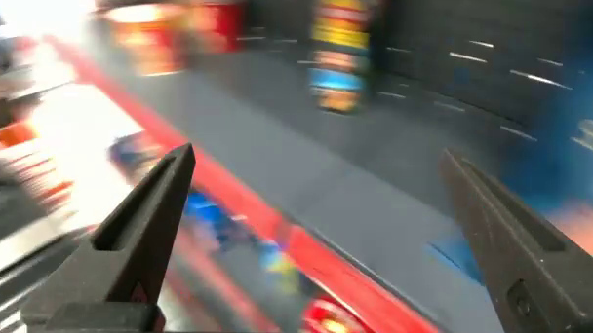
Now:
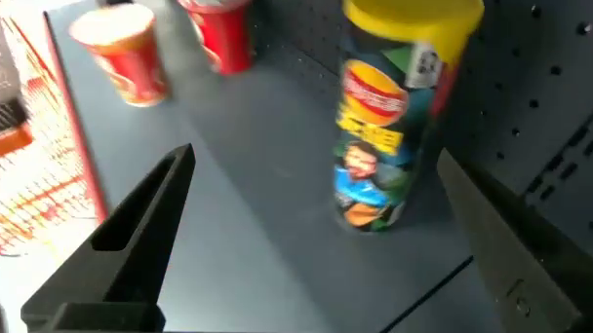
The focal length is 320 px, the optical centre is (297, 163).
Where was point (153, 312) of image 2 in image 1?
on the gripper
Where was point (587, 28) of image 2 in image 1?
out of view
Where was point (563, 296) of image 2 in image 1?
on the gripper
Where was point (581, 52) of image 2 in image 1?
out of view
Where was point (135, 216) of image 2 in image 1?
on the gripper
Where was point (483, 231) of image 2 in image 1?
on the gripper
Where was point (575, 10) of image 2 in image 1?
out of view
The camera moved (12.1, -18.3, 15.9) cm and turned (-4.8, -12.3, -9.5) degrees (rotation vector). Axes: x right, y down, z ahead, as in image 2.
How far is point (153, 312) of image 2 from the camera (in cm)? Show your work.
Same point in image 1: it moves with the camera, so can't triangulate
Estimated depth: about 6.5 cm
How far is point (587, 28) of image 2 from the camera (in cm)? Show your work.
Same point in image 1: out of view, so can't triangulate
Estimated depth: about 17.3 cm
